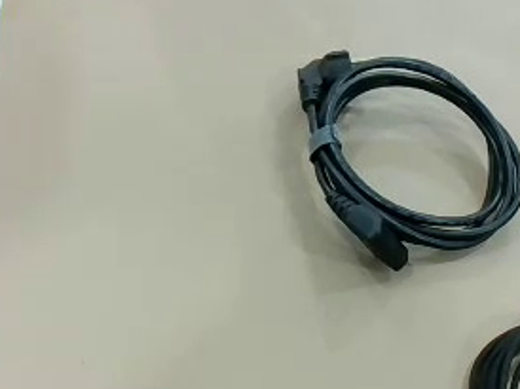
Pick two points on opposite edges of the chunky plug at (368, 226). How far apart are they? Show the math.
True size ≈ 5.7 cm
Edges: (338, 193), (404, 264)
Apparent size = sqrt((404 - 338)^2 + (264 - 193)^2) = 97 px
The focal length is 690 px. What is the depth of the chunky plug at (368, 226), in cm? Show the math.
Distance = focal length * true size / apparent size = 690 * 5.7 / 97 = 40.5 cm
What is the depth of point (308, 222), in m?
0.424
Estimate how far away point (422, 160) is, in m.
0.477
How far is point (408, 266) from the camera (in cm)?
42.1
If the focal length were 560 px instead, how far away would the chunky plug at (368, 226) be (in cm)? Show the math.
Distance = focal length * true size / apparent size = 560 * 5.7 / 97 = 32.9 cm
